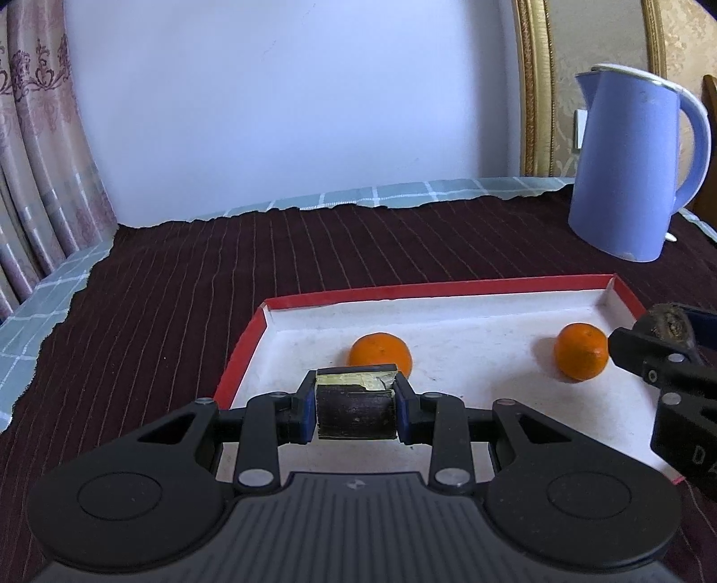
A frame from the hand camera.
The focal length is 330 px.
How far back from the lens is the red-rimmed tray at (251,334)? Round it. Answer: That's 25cm.
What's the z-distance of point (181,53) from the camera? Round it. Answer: Around 59cm.
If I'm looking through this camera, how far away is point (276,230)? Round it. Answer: Its depth is about 46cm.
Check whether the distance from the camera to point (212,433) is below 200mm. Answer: Yes.
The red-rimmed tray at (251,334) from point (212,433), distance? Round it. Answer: 17cm or so.
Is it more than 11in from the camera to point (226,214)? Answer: Yes.
